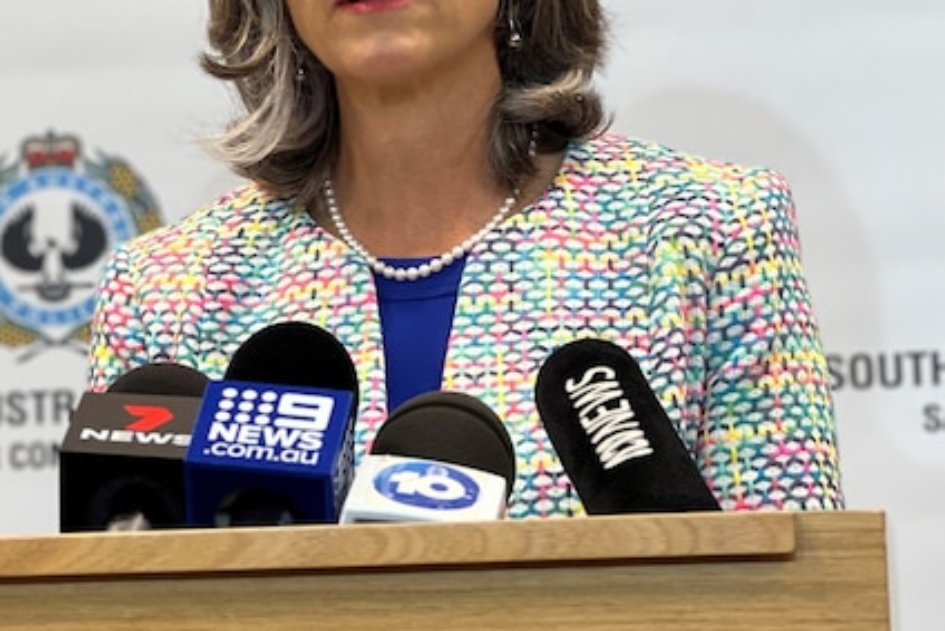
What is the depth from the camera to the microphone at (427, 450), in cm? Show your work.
Edges: (354, 470), (515, 469)
Actual size parallel to the image plane ~ 5.7 cm
Size in the image = sqrt((515 - 354)**2 + (470 - 469)**2) = 161 px
Focal length ~ 6760 px
Distance = focal length * actual size / size in the image = 6760 * 5.7 / 161 = 239.3 cm
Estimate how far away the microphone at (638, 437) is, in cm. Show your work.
Edges: (567, 343), (663, 514)
Actual size parallel to the image plane ~ 7.0 cm
Size in the image = sqrt((663 - 567)**2 + (514 - 343)**2) = 196 px
Distance = focal length * actual size / size in the image = 6760 * 7.0 / 196 = 241.4 cm
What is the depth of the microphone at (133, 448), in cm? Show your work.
Edges: (156, 363), (156, 529)
Actual size parallel to the image plane ~ 6.0 cm
Size in the image = 529 - 363 = 166 px
Distance = focal length * actual size / size in the image = 6760 * 6.0 / 166 = 244.3 cm
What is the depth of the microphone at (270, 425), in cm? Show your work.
Edges: (272, 324), (272, 526)
Actual size parallel to the image plane ~ 7.1 cm
Size in the image = 526 - 324 = 202 px
Distance = focal length * actual size / size in the image = 6760 * 7.1 / 202 = 237.6 cm
